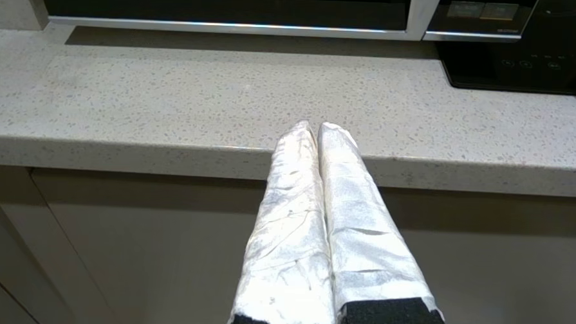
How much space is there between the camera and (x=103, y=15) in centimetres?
39.8

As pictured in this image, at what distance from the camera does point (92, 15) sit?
15.65 inches

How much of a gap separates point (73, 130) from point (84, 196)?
65mm

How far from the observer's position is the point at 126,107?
1.205ft

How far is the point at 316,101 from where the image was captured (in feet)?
1.288

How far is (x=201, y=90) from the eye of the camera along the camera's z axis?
1.282 ft

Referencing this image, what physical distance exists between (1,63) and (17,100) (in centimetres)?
6.7

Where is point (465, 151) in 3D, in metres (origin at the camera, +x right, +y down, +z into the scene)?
(0.151, -0.009, 0.360)

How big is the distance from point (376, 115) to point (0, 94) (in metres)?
0.342

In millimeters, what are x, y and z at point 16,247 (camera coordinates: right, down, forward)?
(-294, 93, 441)

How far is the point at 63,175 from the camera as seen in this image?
354mm

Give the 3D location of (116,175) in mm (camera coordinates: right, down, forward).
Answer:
(-146, 12, 350)

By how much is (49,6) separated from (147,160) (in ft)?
0.641

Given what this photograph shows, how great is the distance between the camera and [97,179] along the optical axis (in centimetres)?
35.5

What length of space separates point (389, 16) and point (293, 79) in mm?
107

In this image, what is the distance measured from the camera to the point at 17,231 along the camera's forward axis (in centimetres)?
42.8

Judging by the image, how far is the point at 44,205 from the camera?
39.0cm

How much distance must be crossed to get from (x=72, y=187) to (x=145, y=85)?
0.114 m
